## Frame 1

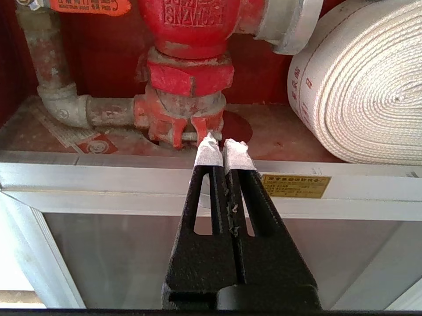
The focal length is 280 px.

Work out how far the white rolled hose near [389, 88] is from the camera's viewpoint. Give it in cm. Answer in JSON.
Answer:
{"result_cm": 29}
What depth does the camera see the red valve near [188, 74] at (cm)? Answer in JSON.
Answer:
{"result_cm": 27}
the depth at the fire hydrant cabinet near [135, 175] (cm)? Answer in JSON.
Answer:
{"result_cm": 29}
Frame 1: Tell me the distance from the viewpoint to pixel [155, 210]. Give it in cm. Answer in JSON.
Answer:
{"result_cm": 33}
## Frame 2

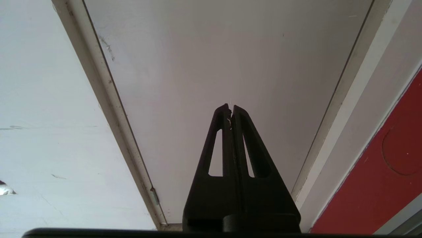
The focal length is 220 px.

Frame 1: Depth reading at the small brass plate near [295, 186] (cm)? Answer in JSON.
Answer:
{"result_cm": 31}
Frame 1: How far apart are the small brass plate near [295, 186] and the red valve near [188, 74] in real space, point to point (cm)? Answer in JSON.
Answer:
{"result_cm": 16}
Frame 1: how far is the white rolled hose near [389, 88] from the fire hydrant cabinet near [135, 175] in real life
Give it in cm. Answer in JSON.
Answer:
{"result_cm": 27}
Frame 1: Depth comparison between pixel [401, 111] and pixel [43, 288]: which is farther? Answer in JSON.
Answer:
{"result": "pixel [43, 288]"}
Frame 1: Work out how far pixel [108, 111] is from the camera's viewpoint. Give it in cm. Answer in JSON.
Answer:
{"result_cm": 33}
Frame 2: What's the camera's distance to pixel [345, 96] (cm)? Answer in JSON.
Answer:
{"result_cm": 51}
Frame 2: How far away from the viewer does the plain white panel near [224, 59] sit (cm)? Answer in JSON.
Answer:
{"result_cm": 45}
